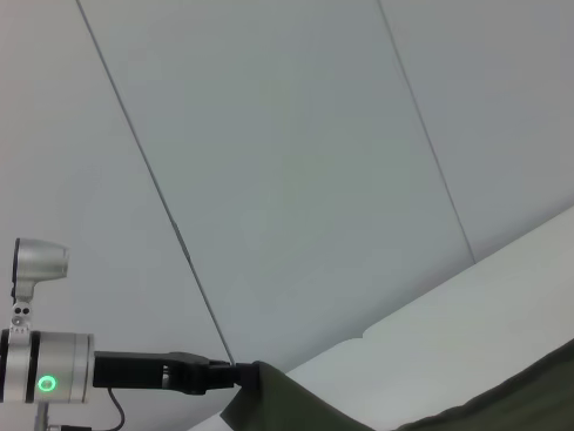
What's the range from the camera to point (404, 325)? About 0.874 m
What's the distance from my viewpoint to point (58, 409)? About 0.804 m
How far does point (332, 196) lie from the point of view of this shot? About 0.942 m
